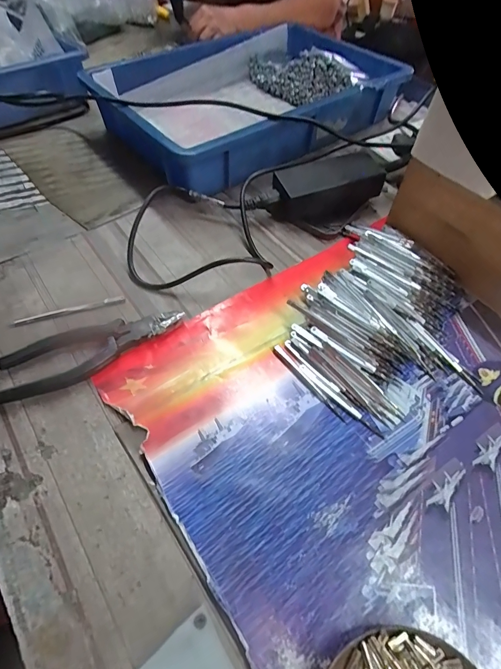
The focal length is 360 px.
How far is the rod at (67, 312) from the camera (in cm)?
36.6
